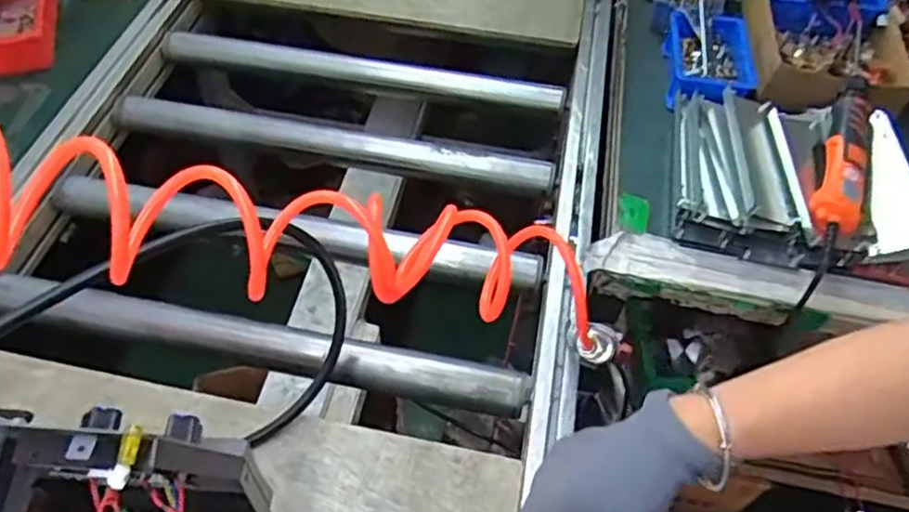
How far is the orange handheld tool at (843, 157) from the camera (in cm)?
75.4
